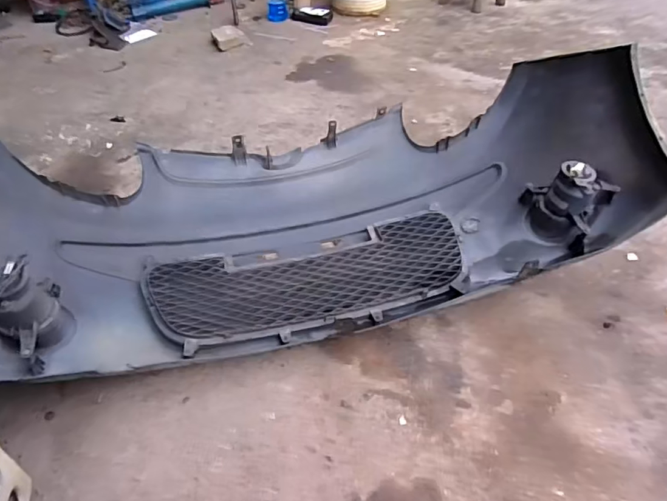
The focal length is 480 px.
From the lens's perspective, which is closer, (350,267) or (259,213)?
(350,267)

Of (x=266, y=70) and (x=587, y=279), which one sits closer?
(x=587, y=279)

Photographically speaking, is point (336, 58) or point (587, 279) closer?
point (587, 279)

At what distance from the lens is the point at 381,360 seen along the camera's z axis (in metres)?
1.069

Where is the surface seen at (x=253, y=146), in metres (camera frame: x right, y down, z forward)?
(-0.292, -0.375, 1.678)

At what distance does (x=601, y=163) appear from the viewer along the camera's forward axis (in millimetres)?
1193

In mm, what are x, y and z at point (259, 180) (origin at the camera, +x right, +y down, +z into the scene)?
(-216, -202, 1342)

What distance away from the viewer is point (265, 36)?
7.974 ft

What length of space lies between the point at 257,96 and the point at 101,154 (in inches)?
26.17

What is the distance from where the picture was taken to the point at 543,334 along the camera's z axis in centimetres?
112.2

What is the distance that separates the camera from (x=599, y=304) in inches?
46.85

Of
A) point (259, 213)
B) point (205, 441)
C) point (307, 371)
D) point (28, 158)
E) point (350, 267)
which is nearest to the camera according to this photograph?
point (205, 441)

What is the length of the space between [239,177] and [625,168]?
94.8cm

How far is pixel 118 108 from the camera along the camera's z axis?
192.1 cm

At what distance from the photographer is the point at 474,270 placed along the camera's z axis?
1212 mm

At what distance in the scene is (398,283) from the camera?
1.165 metres

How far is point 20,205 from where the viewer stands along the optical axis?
1010 millimetres

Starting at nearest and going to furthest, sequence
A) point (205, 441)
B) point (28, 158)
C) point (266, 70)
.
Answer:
point (205, 441)
point (28, 158)
point (266, 70)

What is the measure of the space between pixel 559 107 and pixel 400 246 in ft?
1.778

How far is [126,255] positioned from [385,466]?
80.5cm

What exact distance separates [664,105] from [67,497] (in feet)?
7.150

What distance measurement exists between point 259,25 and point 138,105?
99.6cm

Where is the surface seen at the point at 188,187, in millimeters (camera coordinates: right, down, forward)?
(-405, -175, 1278)
